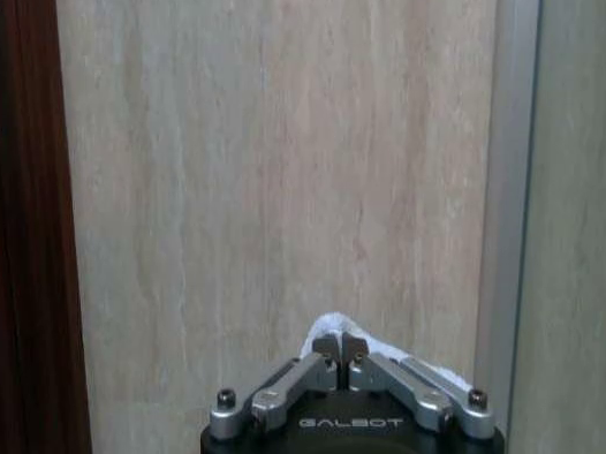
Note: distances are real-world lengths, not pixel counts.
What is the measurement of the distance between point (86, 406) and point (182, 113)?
32.0 centimetres

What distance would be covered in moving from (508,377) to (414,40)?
0.307 metres

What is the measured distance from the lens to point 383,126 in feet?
1.413

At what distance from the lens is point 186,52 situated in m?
0.441

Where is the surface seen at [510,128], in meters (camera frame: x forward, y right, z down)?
(0.384, 0.221, -0.078)

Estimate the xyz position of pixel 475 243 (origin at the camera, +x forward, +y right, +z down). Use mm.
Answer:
(437, 207, 15)

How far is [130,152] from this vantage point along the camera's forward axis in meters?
0.462

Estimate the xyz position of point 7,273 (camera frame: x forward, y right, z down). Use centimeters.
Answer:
(61.5, -47.4, 5.6)

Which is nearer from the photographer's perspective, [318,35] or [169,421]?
[318,35]

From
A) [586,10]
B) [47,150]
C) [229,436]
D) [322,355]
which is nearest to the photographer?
[229,436]

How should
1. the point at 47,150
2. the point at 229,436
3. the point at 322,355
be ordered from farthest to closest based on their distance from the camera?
the point at 47,150 → the point at 322,355 → the point at 229,436

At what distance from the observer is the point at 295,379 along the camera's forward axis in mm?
140

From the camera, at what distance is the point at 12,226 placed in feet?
1.976

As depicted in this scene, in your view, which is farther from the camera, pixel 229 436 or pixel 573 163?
pixel 573 163

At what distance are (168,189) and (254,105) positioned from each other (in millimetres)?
131

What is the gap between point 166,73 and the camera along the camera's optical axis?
0.446 meters

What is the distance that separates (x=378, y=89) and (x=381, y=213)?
10.9cm

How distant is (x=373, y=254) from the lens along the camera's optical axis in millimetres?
450

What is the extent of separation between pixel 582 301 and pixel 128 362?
0.578 meters

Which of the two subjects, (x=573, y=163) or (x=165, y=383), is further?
(x=165, y=383)

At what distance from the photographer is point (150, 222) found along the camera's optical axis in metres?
0.470

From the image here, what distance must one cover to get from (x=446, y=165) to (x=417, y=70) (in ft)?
0.291

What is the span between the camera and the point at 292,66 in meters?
0.432
